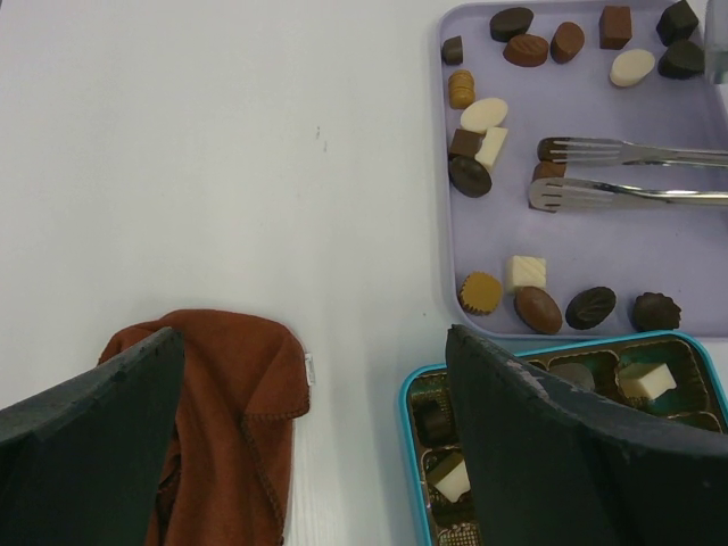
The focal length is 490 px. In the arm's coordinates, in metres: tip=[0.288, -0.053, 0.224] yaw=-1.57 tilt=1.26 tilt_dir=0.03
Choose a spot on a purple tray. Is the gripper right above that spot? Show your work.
Purple tray: pixel (681, 253)
Going straight down, the gripper lands at: (344, 410)
Offset right in the picture ≈ 0.251 m
Offset up in the picture ≈ 0.106 m
Picture right, in the arm's axes = (cos(yaw), sin(yaw)) = (cos(-1.57), sin(-1.57)) = (0.001, -1.000)
Picture up, in the arm's axes = (-sin(yaw), cos(yaw)) = (1.000, 0.001)
Move = offset right * picture right + offset up * picture up = 0.251 * (0.001, -1.000) + 0.106 * (1.000, 0.001) = (0.106, -0.251) m
Goal = tip + move = (0.288, -0.053) + (0.106, -0.251) = (0.394, -0.304) m
Length of the move = sqrt(0.106^2 + (-0.251)^2) = 0.272 m
Lined up (within 0.02 m)? 0.272 >= 0.02, so no
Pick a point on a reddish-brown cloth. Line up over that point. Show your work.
Reddish-brown cloth: pixel (225, 474)
Going straight down, the gripper lands at: (344, 410)
Offset right in the picture ≈ -0.075 m
Offset up in the picture ≈ -0.042 m
Picture right, in the arm's axes = (cos(yaw), sin(yaw)) = (cos(-1.57), sin(-1.57)) = (0.001, -1.000)
Picture up, in the arm's axes = (-sin(yaw), cos(yaw)) = (1.000, 0.001)
Move = offset right * picture right + offset up * picture up = -0.075 * (0.001, -1.000) + (-0.042) * (1.000, 0.001) = (-0.042, 0.075) m
Goal = tip + move = (0.288, -0.053) + (-0.042, 0.075) = (0.246, 0.022) m
Length of the move = sqrt((-0.042)^2 + 0.075^2) = 0.086 m
Already lined up (within 0.02 m)? 0.086 >= 0.02, so no
